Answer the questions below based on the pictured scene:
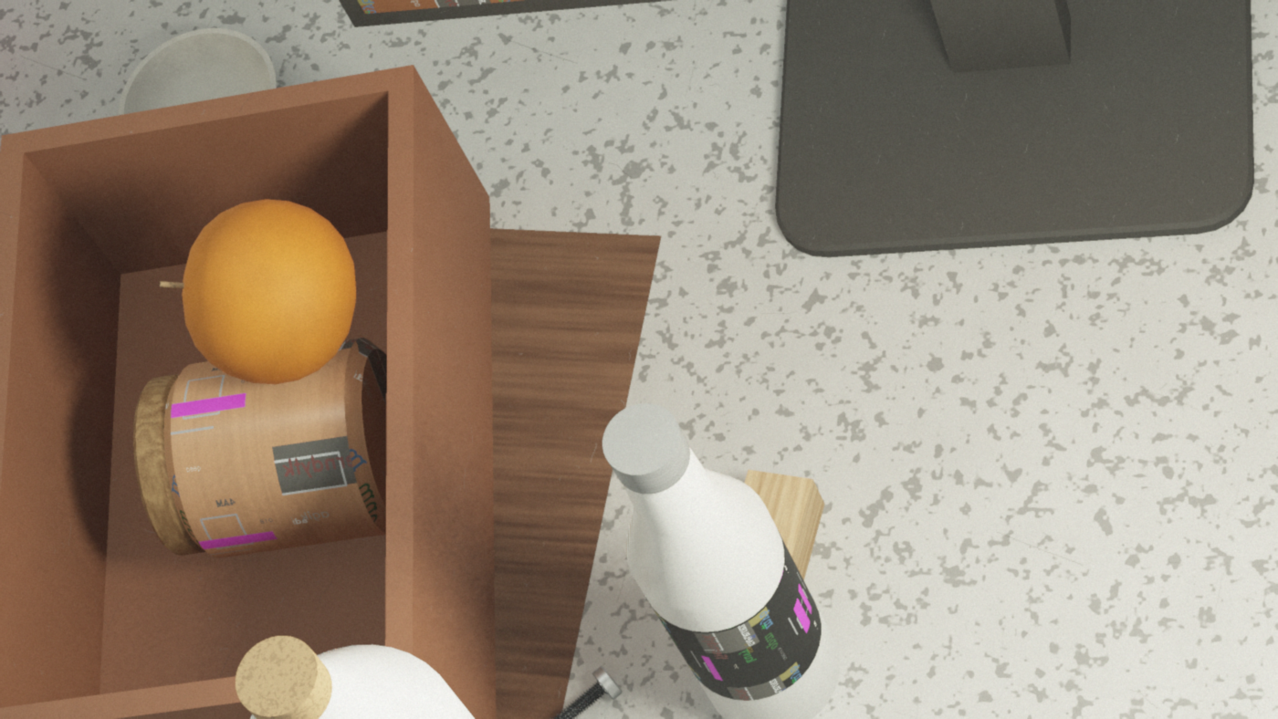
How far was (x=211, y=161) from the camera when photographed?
1.526 metres

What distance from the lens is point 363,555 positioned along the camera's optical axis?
4.943 ft

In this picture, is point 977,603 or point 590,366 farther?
point 590,366

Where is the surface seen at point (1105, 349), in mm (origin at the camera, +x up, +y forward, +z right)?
(4, 1464, 208)

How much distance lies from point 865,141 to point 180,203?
1.068 feet

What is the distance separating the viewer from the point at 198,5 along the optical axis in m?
1.684

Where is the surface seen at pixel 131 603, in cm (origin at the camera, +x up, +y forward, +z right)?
(-11.3, 152.6, -23.5)

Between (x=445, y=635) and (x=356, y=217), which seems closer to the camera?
(x=445, y=635)

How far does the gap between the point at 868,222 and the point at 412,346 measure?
0.234 m

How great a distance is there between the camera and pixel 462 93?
5.305ft

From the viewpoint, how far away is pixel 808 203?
152.6 cm

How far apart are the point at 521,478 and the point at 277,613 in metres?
0.128

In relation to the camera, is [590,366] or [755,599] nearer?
[755,599]

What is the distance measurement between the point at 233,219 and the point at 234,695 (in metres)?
0.209

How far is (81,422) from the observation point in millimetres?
1535

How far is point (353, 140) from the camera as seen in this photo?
1514 millimetres

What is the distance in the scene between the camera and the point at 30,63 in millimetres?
1694
